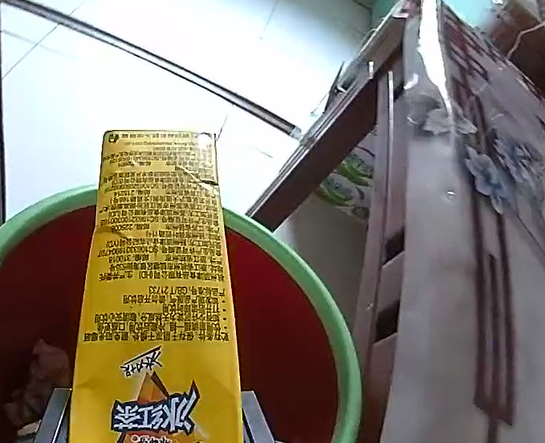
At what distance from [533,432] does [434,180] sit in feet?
0.647

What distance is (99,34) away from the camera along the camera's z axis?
1.362m

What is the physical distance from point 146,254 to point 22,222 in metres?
0.167

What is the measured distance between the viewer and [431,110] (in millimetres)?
443

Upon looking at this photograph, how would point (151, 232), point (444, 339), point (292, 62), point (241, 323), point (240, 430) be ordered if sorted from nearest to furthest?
point (240, 430)
point (151, 232)
point (444, 339)
point (241, 323)
point (292, 62)

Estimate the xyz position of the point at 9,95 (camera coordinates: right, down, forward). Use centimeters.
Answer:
(-64.2, -33.4, 108.7)

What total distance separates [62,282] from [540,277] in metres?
0.385

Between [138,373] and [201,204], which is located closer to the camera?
[138,373]

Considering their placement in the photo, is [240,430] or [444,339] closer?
[240,430]

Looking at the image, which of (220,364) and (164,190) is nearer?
(220,364)

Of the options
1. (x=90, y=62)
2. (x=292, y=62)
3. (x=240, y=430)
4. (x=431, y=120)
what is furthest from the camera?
(x=292, y=62)

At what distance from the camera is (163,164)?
14.1cm

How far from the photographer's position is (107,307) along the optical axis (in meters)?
0.108

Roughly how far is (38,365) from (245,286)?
19.8cm

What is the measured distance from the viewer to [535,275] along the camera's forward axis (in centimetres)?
36.6

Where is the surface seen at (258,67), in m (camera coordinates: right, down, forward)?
(-0.032, -0.527, 1.637)

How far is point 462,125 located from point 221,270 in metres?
0.376

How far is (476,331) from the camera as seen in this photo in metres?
0.284

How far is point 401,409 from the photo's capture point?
10.01 inches

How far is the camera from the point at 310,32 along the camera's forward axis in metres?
1.977

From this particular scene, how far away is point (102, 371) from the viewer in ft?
0.322

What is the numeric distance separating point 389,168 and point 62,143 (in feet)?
2.873

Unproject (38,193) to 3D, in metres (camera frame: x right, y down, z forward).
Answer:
(-0.507, -0.070, 0.991)
